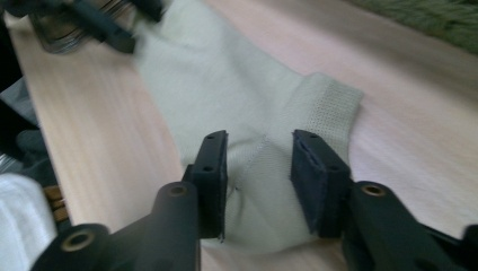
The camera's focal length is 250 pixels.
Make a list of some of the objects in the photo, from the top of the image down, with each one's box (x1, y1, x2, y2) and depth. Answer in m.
1. white cloth: [135, 0, 362, 253], 0.152 m
2. white cloth: [0, 174, 56, 271], 0.187 m

